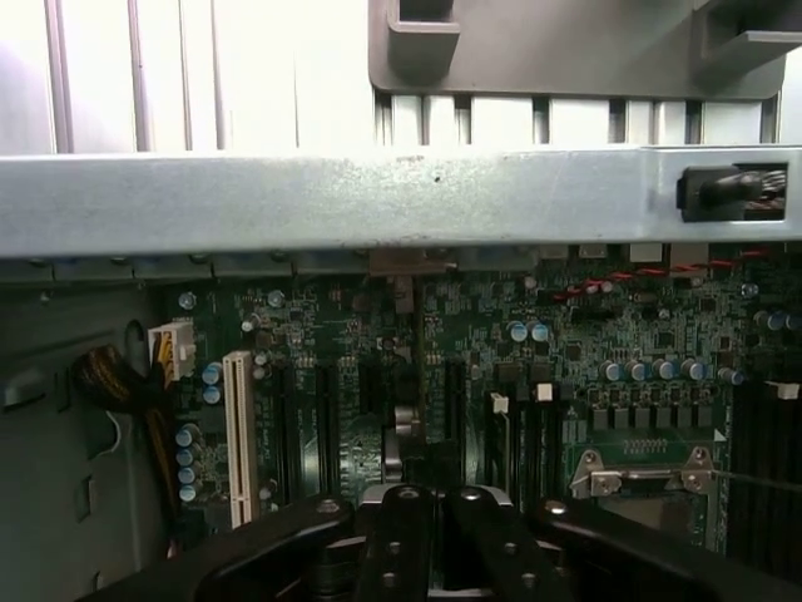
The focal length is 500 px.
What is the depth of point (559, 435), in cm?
24.0
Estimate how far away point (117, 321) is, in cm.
20.3
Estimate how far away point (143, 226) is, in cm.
8.2
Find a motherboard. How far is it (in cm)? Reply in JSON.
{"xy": [580, 375], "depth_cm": 24.0}
